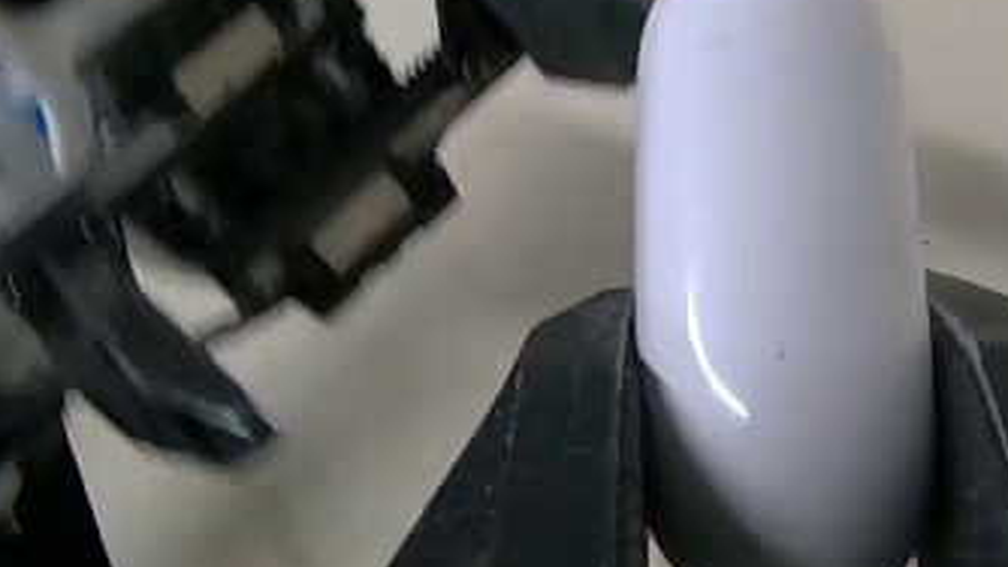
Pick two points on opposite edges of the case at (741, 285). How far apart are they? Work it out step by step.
Real span ≈ 2.0 cm
Edges: (635, 295), (920, 269)
Apparent span = √((920 - 635)² + (295 - 269)²) = 286 px
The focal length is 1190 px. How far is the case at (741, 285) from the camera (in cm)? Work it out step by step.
Depth = focal length × real span / apparent span = 1190 × 2.0 / 286 = 8.3 cm
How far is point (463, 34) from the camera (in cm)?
22.7
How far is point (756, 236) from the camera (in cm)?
8.1
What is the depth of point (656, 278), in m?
0.083
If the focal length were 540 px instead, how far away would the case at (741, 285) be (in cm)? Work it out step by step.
Depth = focal length × real span / apparent span = 540 × 2.0 / 286 = 3.8 cm
